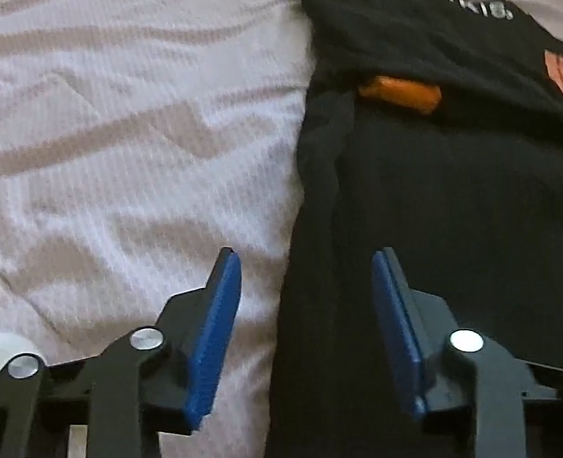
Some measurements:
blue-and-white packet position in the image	Blue-and-white packet not visible
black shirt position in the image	(494,244)
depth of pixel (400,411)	16.2 cm
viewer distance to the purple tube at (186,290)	Not visible
